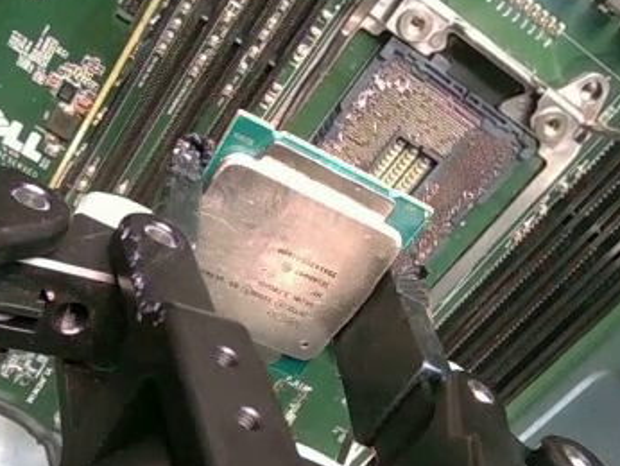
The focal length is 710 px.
The picture puts point [242, 422] at a depth of 78 millimeters.
Given point [619, 90] and point [144, 239], the farther one from the lens is point [619, 90].
The camera's distance to point [387, 404] comes out to 128 millimeters.
Point [88, 120] lies at a distance from point [180, 133] of about 25 millimeters.
